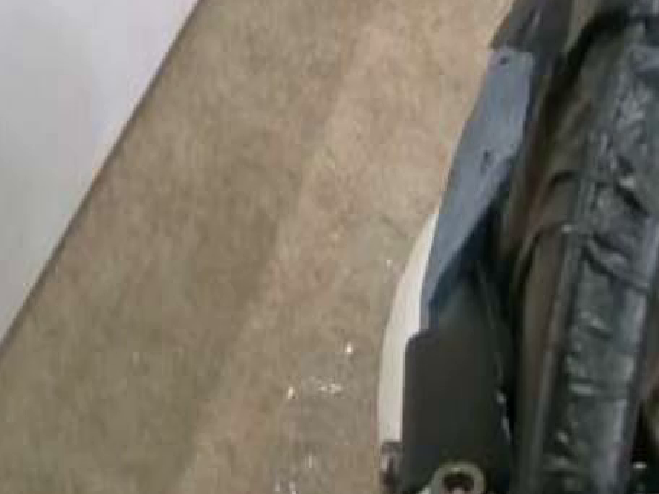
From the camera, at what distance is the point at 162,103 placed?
0.621m

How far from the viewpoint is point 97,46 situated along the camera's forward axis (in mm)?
535

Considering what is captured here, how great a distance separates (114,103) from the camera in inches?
22.62

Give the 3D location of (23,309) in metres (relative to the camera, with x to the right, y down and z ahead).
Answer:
(-0.211, 0.034, 0.534)

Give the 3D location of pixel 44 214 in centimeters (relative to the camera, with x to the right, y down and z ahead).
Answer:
(-19.3, -1.5, 52.6)

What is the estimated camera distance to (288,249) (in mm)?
570

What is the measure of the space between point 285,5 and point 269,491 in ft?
1.165

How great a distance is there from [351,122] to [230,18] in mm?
136

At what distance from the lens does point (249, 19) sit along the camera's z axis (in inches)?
26.60

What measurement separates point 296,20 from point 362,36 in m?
0.061

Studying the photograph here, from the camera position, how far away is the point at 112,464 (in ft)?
1.616

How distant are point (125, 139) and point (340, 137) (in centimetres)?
17.2

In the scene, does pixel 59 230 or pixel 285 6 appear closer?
pixel 59 230

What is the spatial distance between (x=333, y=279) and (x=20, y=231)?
0.214 metres

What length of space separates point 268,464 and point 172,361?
0.294ft

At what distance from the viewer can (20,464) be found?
490mm

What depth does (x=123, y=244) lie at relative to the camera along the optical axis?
0.562 m

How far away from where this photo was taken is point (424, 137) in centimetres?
64.0

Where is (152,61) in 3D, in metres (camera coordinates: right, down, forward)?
(-0.139, -0.111, 0.610)

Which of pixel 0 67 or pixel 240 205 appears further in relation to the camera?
pixel 240 205
